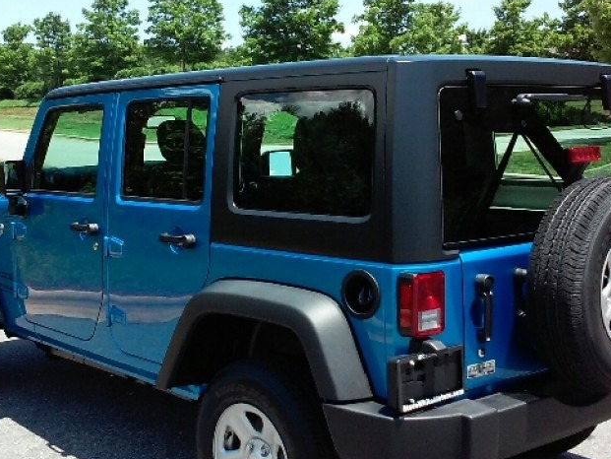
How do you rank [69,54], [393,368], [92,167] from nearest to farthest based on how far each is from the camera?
1. [393,368]
2. [92,167]
3. [69,54]

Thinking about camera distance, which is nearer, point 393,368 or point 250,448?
point 393,368

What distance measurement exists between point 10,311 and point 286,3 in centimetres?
3687

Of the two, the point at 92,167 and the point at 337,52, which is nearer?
the point at 92,167

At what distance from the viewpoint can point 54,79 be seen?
69535 mm

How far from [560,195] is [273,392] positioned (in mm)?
1292

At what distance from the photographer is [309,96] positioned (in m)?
3.40

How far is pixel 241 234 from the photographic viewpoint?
3.56 m

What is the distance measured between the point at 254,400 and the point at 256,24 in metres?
38.3

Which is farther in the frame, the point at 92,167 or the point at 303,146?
the point at 92,167

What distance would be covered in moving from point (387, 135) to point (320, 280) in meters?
0.58

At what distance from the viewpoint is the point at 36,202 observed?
4.85 meters

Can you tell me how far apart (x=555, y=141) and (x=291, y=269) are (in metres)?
1.25

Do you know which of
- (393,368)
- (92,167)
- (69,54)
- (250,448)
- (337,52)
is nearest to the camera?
(393,368)

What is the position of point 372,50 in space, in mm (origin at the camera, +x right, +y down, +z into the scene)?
(2730, -7317, 35962)

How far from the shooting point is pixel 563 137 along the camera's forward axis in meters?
3.72

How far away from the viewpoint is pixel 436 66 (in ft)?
10.3

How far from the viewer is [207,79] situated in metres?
3.84

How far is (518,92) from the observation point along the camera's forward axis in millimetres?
3470

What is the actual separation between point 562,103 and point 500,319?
3.32 feet

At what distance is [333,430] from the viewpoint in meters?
3.07

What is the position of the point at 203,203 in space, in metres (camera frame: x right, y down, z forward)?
(-0.44, -0.11, 3.76)

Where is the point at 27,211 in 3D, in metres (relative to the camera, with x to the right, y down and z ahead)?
(-1.58, -0.10, 4.91)
